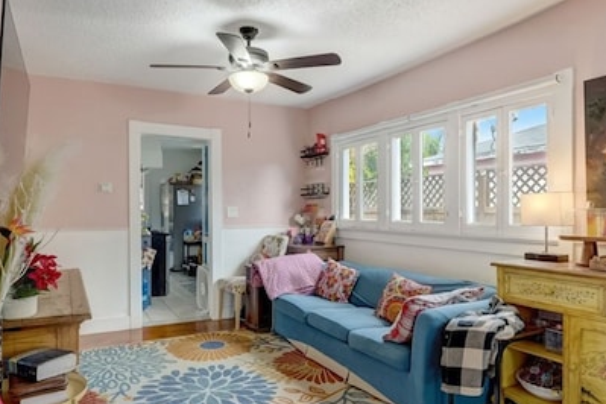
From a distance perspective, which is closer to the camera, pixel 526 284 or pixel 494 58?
pixel 526 284

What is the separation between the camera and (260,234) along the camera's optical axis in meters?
5.37

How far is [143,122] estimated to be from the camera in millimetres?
4682

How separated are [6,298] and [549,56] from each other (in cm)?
340

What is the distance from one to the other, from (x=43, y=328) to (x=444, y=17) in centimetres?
303

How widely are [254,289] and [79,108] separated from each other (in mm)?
2551

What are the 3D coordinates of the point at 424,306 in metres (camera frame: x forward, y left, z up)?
(2.65, -0.73, -0.63)

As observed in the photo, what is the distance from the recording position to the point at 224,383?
3126mm

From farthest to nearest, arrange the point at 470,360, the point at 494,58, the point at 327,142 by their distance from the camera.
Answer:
the point at 327,142 > the point at 494,58 > the point at 470,360

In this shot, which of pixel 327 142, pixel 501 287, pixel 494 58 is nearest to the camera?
pixel 501 287

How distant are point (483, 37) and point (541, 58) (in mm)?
535

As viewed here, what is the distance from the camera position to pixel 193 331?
4431 mm

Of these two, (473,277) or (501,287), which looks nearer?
(501,287)

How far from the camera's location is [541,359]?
2.72m

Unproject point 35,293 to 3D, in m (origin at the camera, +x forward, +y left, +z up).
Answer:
(1.85, 1.16, -0.40)

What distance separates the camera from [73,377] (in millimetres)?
1921

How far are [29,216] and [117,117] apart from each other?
10.2 ft

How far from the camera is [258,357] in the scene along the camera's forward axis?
3.68 metres

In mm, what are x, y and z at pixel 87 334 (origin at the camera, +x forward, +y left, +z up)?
(4309, 2181, -1348)

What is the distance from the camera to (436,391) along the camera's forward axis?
8.33 feet

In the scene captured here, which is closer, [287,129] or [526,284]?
[526,284]

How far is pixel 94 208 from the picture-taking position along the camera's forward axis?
4437 millimetres

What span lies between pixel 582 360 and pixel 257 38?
2.95 meters
